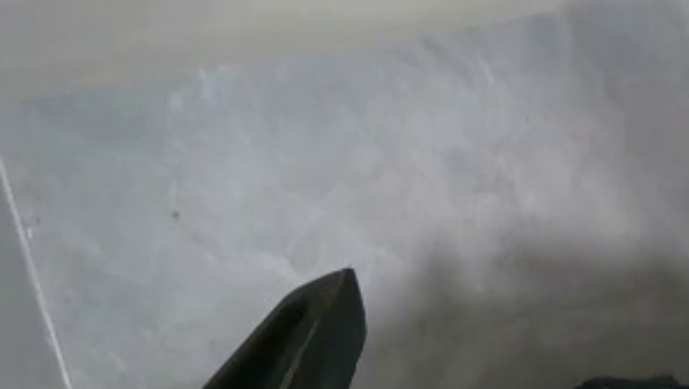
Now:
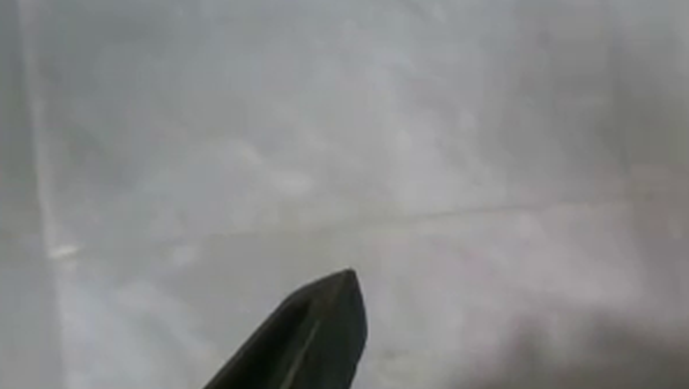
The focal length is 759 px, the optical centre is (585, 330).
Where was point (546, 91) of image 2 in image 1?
[621, 159]
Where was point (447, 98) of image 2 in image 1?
[506, 179]
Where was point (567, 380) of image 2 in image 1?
out of view
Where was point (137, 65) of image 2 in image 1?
[136, 175]
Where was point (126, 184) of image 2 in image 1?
[146, 317]
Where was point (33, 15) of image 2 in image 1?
[0, 124]
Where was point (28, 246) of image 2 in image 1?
out of view
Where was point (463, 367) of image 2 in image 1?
out of view
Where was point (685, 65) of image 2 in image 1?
out of view
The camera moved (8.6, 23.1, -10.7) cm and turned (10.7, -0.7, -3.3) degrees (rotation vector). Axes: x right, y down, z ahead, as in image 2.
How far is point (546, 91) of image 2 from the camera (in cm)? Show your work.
In image 1: (621, 159)
Lens distortion: small
With the camera's turn undone = (621, 159) rotated by (-10.7, 0.7, 3.3) degrees = (635, 306)
Shift in y = 306 - 91 = 215 px
Pixels from centre = 306 - 330 = -24 px
Depth = (focal length * move down - pixels from centre * move ahead) / shift = (759 * 23.1 - (-24) * (-10.7)) / 215 = (17532.9 - 256.8) / 215 = 17276.1 / 215 = 80.4 cm
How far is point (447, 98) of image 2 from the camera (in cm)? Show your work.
In image 1: (506, 179)
Lens distortion: small
With the camera's turn undone = (506, 179) rotated by (-10.7, 0.7, 3.3) degrees = (521, 319)
Shift in y = 319 - 98 = 221 px
Pixels from centre = 319 - 330 = -11 px
Depth = (focal length * move down - pixels from centre * move ahead) / shift = (759 * 23.1 - (-11) * (-10.7)) / 221 = (17532.9 - 117.7) / 221 = 17415.2 / 221 = 78.8 cm
